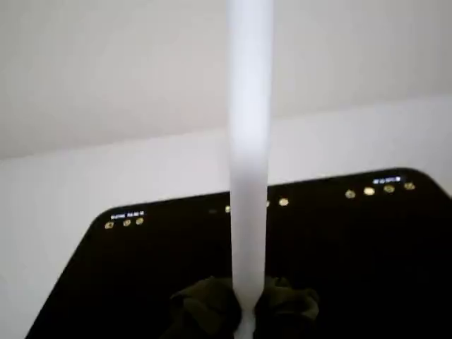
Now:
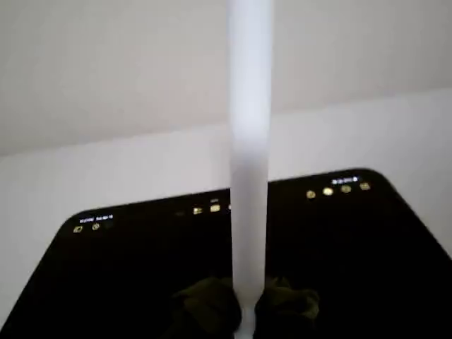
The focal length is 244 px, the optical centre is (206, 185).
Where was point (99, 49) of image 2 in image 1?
[130, 51]
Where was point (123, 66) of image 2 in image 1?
[153, 68]
